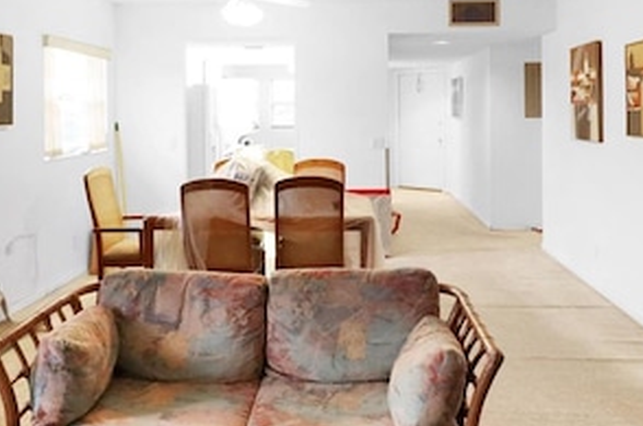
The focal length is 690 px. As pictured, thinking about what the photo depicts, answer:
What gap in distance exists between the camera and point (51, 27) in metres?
5.16

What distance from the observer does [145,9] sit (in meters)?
6.38

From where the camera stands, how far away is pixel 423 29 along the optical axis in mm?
6309

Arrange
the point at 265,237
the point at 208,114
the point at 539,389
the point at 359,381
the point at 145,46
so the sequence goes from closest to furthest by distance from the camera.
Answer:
the point at 359,381 → the point at 539,389 → the point at 265,237 → the point at 145,46 → the point at 208,114

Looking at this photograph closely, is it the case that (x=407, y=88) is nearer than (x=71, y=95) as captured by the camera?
No

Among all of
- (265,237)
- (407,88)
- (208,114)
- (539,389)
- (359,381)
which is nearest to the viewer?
(359,381)

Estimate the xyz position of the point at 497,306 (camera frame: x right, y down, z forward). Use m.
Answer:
(1.24, 0.64, 5.00)

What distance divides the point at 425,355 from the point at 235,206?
75.5 inches

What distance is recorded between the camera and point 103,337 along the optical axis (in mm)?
2403

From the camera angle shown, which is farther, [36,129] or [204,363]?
[36,129]

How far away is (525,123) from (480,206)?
4.06ft

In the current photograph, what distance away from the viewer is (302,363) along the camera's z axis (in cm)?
253

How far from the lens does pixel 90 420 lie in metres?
2.23

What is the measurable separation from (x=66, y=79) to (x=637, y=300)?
15.2 ft

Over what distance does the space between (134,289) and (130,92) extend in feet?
14.2

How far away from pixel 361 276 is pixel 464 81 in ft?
25.6

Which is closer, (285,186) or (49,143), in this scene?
(285,186)

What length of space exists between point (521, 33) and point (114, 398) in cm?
534

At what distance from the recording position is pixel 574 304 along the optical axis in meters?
5.03

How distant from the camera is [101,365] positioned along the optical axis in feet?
7.63

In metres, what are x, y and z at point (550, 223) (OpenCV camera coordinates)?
(2.16, 0.08, 6.61)

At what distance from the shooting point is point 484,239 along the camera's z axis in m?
7.50

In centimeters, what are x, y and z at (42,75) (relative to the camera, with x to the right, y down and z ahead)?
(-212, -105, 511)
